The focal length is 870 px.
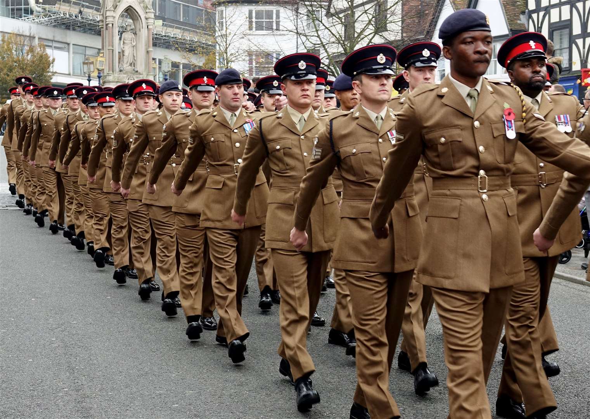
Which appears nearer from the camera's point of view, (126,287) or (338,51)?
(126,287)

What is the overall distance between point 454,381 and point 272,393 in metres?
2.19

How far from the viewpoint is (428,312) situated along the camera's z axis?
6777 mm

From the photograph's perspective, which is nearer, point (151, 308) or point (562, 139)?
point (562, 139)

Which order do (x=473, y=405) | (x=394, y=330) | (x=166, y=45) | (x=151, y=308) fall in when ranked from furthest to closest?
1. (x=166, y=45)
2. (x=151, y=308)
3. (x=394, y=330)
4. (x=473, y=405)

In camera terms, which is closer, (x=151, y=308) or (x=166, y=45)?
(x=151, y=308)

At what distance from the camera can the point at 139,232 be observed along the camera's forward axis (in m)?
9.86

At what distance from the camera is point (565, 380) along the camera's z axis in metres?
6.17

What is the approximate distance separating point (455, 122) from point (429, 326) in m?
4.37

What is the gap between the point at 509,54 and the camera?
18.1ft

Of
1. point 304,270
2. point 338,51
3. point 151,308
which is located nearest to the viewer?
point 304,270

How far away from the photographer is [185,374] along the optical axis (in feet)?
21.3

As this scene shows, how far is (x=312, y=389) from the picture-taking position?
565 cm

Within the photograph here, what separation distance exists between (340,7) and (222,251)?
38081 mm

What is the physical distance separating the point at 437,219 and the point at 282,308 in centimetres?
201

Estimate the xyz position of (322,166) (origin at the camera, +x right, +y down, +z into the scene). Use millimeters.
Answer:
(172, -269, 5430)

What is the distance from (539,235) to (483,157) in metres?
0.60

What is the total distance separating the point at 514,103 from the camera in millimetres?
4223

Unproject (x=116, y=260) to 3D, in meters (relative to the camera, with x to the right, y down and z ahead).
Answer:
(-2.21, 0.64, 10.78)

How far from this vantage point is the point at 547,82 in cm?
723

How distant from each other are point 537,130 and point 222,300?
11.6ft

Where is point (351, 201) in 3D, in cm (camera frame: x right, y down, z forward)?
(35, -5, 539)

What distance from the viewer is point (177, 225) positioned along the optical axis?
324 inches
